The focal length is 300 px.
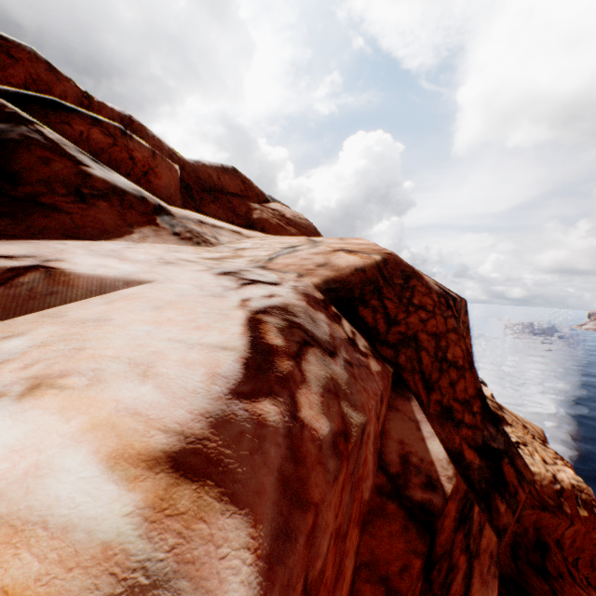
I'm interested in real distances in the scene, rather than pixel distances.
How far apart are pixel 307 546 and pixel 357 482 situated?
1.19 meters

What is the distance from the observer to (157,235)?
7.58 metres

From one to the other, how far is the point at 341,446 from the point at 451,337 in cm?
494

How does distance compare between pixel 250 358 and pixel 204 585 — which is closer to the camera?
pixel 204 585

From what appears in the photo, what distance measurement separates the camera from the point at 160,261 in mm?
5859

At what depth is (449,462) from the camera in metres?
3.77

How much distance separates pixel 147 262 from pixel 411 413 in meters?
5.22

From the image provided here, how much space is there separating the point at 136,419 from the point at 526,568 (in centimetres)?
1250

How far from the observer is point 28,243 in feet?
17.3

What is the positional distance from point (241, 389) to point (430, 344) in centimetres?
467

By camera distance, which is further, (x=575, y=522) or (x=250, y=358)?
(x=575, y=522)

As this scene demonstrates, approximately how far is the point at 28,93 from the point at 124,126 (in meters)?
5.52

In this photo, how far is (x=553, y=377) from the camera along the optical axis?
79688mm

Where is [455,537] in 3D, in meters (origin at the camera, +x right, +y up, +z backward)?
(1.88, -2.85, -3.54)

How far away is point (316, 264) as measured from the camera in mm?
6484

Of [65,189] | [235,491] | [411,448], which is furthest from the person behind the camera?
[65,189]

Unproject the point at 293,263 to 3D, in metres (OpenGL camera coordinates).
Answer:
(-0.09, 0.77, -6.61)

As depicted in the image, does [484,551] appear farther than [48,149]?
No

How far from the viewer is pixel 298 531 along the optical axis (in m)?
1.54

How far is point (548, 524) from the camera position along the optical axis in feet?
31.6

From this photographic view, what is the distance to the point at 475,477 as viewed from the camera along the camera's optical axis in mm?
4715

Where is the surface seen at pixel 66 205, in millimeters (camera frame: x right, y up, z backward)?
(-5390, 2158, -6941)

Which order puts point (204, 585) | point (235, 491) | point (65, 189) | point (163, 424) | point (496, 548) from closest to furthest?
point (204, 585) → point (235, 491) → point (163, 424) → point (496, 548) → point (65, 189)
